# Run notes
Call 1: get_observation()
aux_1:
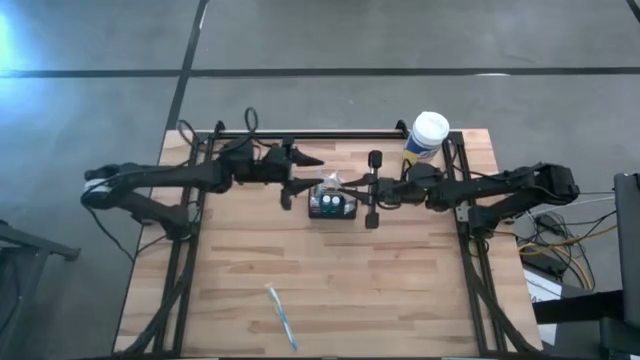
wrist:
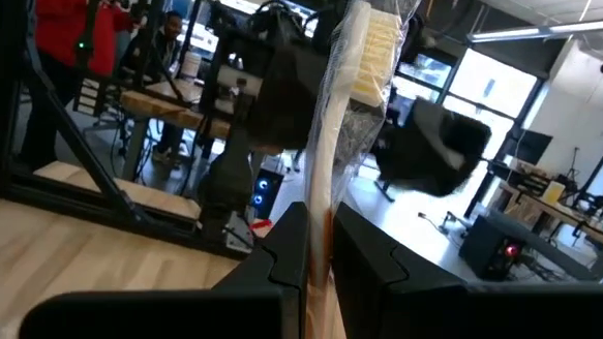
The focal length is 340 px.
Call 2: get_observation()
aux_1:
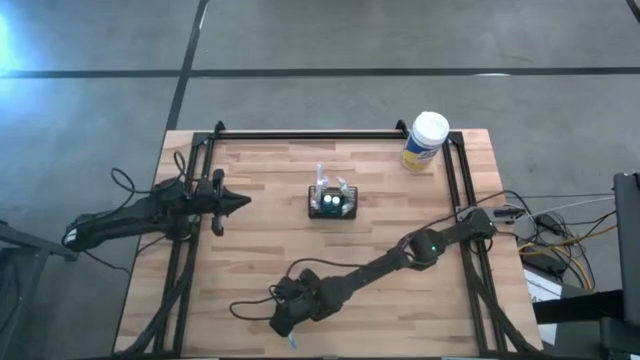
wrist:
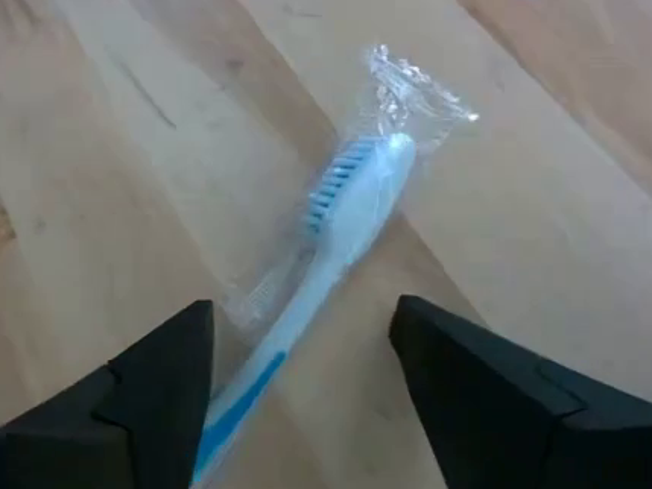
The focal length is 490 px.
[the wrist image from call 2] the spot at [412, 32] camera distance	0.10 metres
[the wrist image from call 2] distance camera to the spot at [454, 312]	0.08 metres
